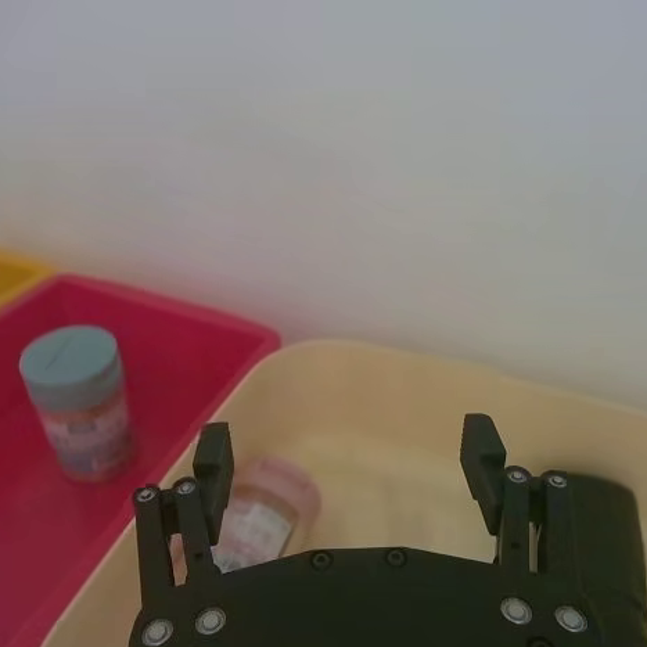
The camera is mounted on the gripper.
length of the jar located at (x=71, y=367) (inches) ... 3.5
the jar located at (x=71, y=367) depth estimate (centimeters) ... 27.8
